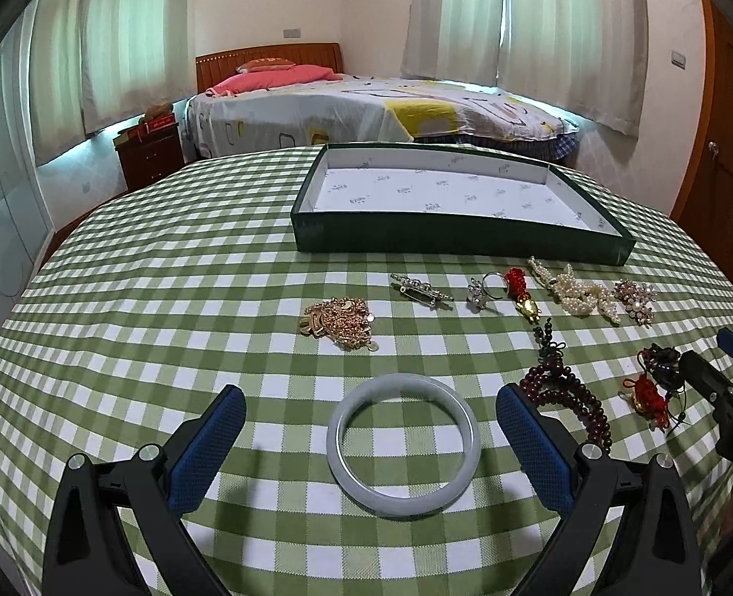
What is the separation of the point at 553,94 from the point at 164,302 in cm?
188.1

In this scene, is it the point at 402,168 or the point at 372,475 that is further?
the point at 402,168

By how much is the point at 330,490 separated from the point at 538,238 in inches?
9.17

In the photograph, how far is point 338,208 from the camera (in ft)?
0.95

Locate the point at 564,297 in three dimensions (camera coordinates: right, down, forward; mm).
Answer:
(149, -1, 194)

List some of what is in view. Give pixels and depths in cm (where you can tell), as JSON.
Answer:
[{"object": "green tray", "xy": [450, 241], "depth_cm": 22.6}, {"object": "checked tablecloth", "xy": [175, 281], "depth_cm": 21.3}, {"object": "pale jade bangle", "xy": [404, 446]}]

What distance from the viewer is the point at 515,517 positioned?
0.313 feet

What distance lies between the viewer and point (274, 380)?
0.15m

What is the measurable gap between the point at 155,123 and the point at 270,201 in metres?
1.95

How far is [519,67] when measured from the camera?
3.963 ft

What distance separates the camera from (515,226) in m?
0.21

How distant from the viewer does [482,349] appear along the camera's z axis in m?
0.17

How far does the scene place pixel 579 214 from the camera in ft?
1.00

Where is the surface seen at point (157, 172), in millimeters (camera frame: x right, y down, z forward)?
(-1401, -848, 1551)

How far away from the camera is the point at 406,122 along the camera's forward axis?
1.818 feet

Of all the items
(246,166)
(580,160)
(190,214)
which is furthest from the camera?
(580,160)

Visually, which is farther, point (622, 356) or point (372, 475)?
point (622, 356)

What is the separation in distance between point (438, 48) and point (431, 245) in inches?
82.35
